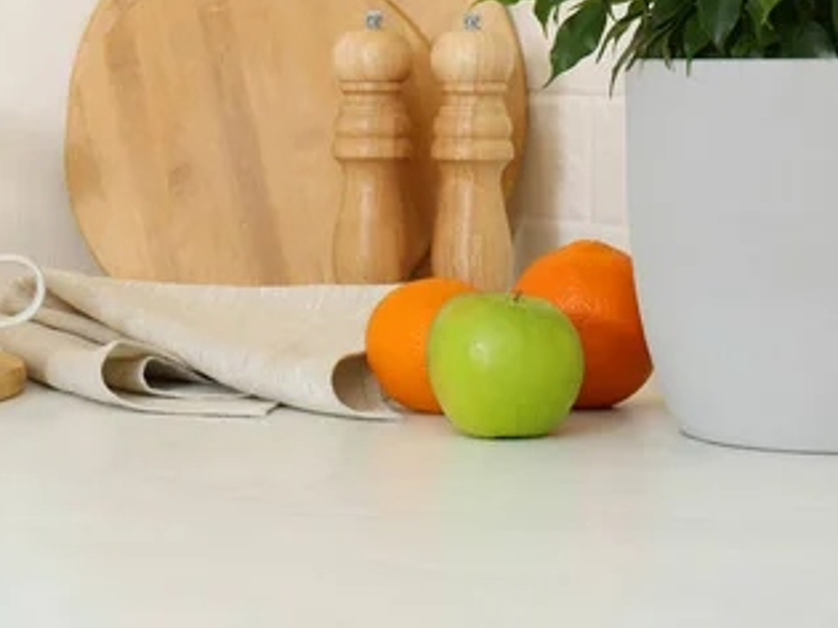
Based on the photo, the length of the orange fruit at (597, 315) is estimated at 0.08 m.
The width of the green apple is 0.07 m.
End to end, the wooden pepper grinder at (472, 158) spans about 0.15 m.
Side to side, the width of the wooden pepper grinder at (472, 158) is about 0.05 m.
